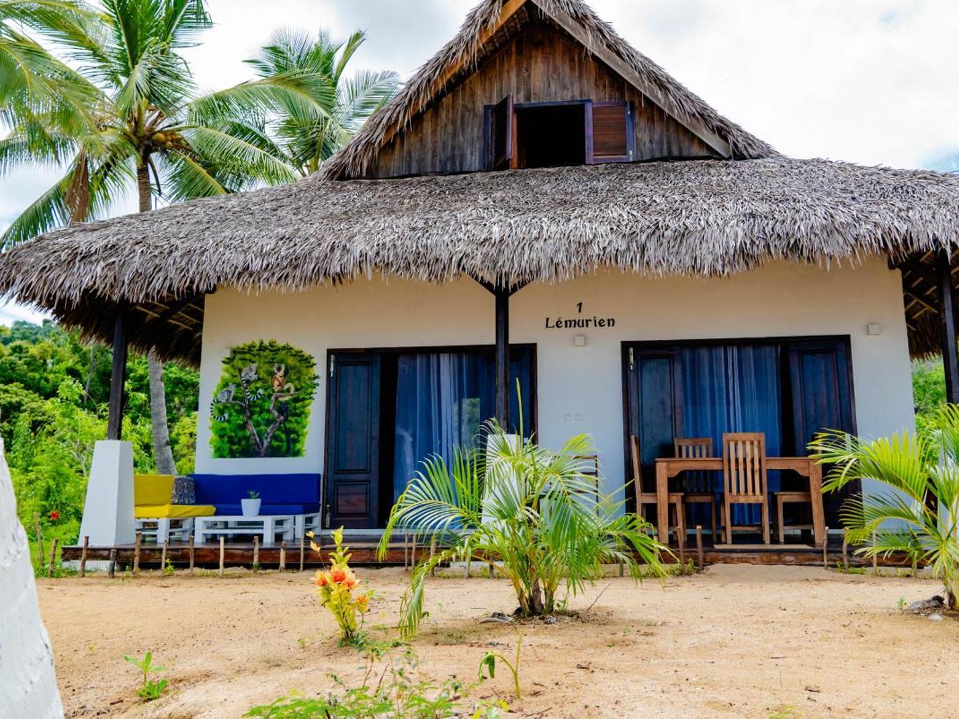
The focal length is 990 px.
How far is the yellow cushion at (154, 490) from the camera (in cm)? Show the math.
Opposite edges: (134, 490), (173, 490)
Actual size ~ 32.6 cm
Size in pixels = 173 - 134 = 39 px
Distance from the camera = focal length * actual size / size in pixels = 990 * 32.6 / 39 = 827.5 cm
